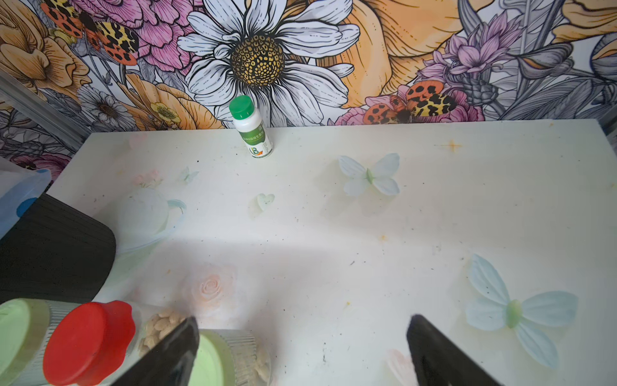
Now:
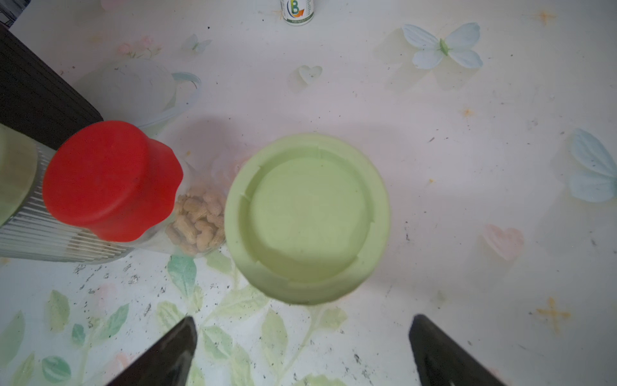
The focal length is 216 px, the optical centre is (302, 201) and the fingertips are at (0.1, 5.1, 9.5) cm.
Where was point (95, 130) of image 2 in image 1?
[80, 311]
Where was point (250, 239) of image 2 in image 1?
out of view
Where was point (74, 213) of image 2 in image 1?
[58, 377]
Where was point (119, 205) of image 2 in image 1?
[82, 372]
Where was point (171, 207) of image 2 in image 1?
[123, 357]
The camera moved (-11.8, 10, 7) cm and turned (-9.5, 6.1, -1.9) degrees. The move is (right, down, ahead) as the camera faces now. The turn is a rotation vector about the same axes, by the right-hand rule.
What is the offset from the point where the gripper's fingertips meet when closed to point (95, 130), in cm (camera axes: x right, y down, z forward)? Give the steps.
In image 1: (80, 311)
Lens distortion: small, but non-square pixels can throw off triangulation
Depth ~ 13.4 cm
Right of the camera ~ -12.9 cm
Down from the camera ~ -4.2 cm
Offset = (right, down, depth) - fingertips = (-12.9, -4.2, 13.4) - (0.1, 5.1, 9.5) = (-13.0, -9.3, 3.9) cm
Would the fingertips close on that exact spot? no
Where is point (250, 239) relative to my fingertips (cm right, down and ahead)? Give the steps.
In image 1: out of view, so can't triangulate
Depth ~ 10.4 cm
Right of the camera = (x - centre x) * depth / focal length = (250 - 302) * 10.4 / 216 = -2.5 cm
Down from the camera = (y - centre y) * depth / focal length = (239 - 201) * 10.4 / 216 = 1.8 cm
Offset = (right, down, depth) - fingertips = (-2.5, 1.8, 10.4) - (0.1, 5.1, 9.5) = (-2.6, -3.3, 0.9) cm
Would the fingertips close on that exact spot? no
